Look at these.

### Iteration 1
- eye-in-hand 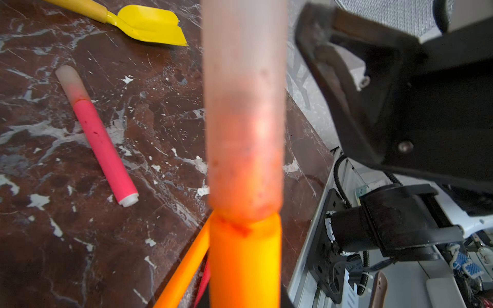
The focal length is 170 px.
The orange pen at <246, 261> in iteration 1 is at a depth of 2.0 in.

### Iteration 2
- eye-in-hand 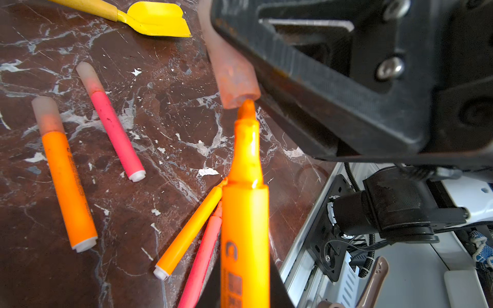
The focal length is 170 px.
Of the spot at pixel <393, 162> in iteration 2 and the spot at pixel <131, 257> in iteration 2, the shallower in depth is the spot at pixel <393, 162> in iteration 2.
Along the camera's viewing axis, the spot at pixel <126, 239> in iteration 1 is 5.7 in out.
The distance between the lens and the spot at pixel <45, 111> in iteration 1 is 5.9 in.
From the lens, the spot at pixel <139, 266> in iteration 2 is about 6.1 in away.
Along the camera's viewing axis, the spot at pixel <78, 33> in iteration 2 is 8.4 in out.
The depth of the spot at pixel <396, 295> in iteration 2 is 13.0 in.
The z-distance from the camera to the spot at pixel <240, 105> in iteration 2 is 2.7 in.
